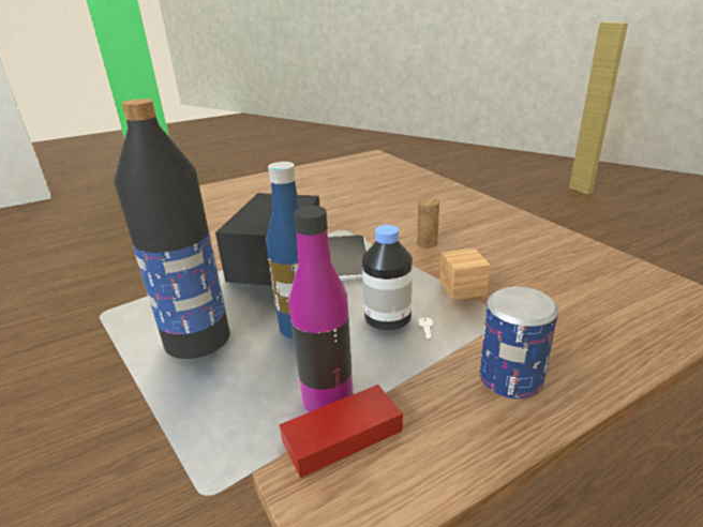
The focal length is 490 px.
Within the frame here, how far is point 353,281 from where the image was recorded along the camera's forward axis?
794mm

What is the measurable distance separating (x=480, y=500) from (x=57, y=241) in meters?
2.611

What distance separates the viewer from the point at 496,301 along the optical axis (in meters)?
0.528

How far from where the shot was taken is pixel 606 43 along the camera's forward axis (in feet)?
7.987

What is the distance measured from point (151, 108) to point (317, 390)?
0.346 metres

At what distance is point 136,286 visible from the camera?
2072 mm

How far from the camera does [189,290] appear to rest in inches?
23.50

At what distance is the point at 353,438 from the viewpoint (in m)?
0.483

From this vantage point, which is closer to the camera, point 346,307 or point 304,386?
point 346,307

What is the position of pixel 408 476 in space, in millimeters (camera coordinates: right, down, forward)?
(56, 206, 467)

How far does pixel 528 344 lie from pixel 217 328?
0.386m

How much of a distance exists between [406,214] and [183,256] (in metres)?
0.551

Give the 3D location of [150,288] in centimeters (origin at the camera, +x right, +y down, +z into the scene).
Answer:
(-24.1, 3.1, 59.9)

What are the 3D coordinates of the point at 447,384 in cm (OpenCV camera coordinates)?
(11.4, 14.4, 57.6)

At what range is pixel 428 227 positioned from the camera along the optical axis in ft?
2.837

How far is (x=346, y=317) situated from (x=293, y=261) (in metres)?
0.142

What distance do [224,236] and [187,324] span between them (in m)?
0.191

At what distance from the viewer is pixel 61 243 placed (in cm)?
247.5

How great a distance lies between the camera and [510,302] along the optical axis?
0.525m
